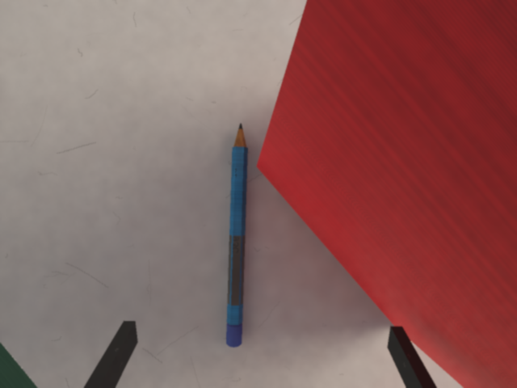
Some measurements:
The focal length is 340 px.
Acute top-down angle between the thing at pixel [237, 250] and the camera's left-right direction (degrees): 88°
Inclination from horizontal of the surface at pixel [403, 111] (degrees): 90°
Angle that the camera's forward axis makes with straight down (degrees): 2°
